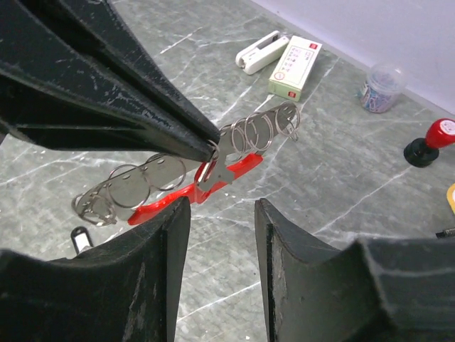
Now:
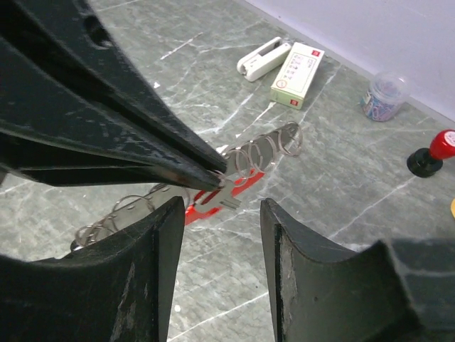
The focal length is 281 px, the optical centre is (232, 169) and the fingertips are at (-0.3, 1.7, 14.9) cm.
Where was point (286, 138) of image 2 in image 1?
[283, 121]
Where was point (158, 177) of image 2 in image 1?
[151, 145]
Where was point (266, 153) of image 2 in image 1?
[262, 132]
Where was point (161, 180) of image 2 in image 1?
[154, 148]
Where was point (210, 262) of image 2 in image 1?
[209, 250]
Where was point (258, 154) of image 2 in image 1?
[254, 132]
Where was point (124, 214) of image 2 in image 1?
[120, 183]
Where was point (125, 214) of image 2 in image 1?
[120, 183]
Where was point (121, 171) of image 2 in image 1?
[115, 138]
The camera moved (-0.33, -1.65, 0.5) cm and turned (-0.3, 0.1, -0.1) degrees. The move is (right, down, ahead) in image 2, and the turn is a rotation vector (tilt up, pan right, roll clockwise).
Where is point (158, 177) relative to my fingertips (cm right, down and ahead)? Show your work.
Match in image 1: (151, 145)
Lens distortion: small
Corrected for the turn = (151, 145) rotated by (0.3, -0.1, 0.1) degrees = (150, 143)
Shift in y = 143 - 177 = -34 px
Pixels from centre = 143 - 169 = -26 px
Depth = (focal length * move down - pixels from centre * move ahead) / shift = (281 * (-1.65) - (-26) * 0.5) / (-34) = (-463.65 - (-13)) / (-34) = -450.65 / (-34) = 13.3 cm
Right of the camera = (x - centre x) * depth / focal length = (158 - 232) * 13.3 / 281 = -3.5 cm
Down from the camera = (y - centre y) * depth / focal length = (177 - 169) * 13.3 / 281 = 0.4 cm
Offset = (right, down, depth) - fingertips = (-3.5, 0.4, 13.3) - (-0.3, 1.7, 14.9) = (-3.2, -1.3, -1.6) cm
Is that point where the fingertips would close? no
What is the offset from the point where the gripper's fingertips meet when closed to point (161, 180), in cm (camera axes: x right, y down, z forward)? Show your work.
Match in image 1: (154, 148)
Lens distortion: small
Corrected for the turn = (154, 148) rotated by (0.3, -0.1, 0.1) degrees = (153, 146)
Shift in y = 146 - 180 = -34 px
Pixels from centre = 146 - 169 = -23 px
Depth = (focal length * move down - pixels from centre * move ahead) / shift = (281 * (-1.65) - (-23) * 0.5) / (-34) = (-463.65 - (-11.5)) / (-34) = -452.15 / (-34) = 13.3 cm
Right of the camera = (x - centre x) * depth / focal length = (161 - 232) * 13.3 / 281 = -3.4 cm
Down from the camera = (y - centre y) * depth / focal length = (180 - 169) * 13.3 / 281 = 0.5 cm
Offset = (right, down, depth) - fingertips = (-3.4, 0.5, 13.3) - (-0.3, 1.7, 14.9) = (-3.1, -1.2, -1.6) cm
Is that point where the fingertips would close? no
